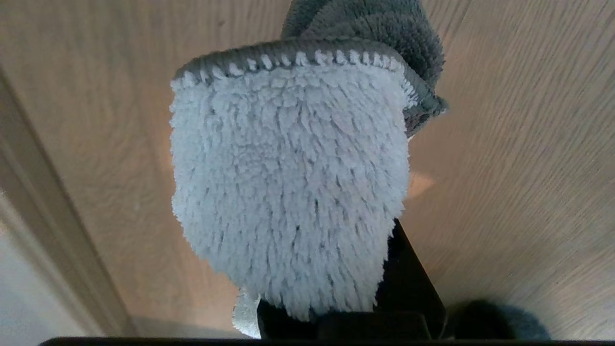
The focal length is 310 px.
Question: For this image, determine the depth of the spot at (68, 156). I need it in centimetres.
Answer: Around 32.5cm.

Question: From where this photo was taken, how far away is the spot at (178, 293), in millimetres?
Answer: I'd say 499mm.

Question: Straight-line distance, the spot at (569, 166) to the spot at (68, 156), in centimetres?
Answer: About 49.5cm.

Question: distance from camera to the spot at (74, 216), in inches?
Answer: 15.3in.

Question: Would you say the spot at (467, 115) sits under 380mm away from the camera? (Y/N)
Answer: Y

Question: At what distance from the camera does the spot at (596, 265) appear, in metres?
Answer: It's roughly 0.365m from the lens.

